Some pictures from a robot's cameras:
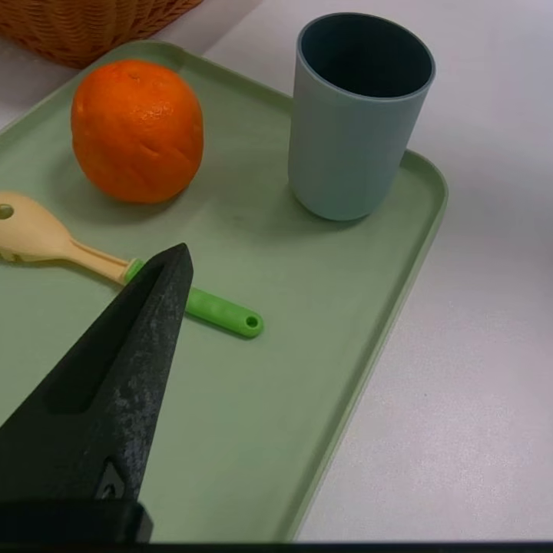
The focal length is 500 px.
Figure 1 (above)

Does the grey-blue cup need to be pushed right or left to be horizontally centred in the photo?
Left.
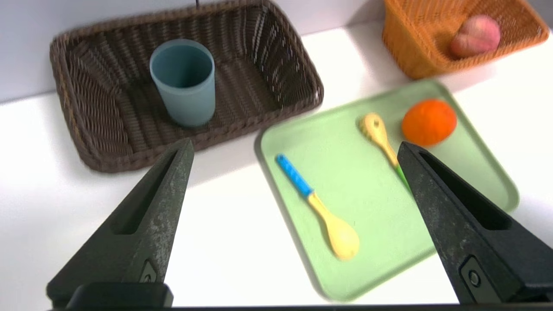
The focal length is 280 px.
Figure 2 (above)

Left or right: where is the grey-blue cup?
Left.
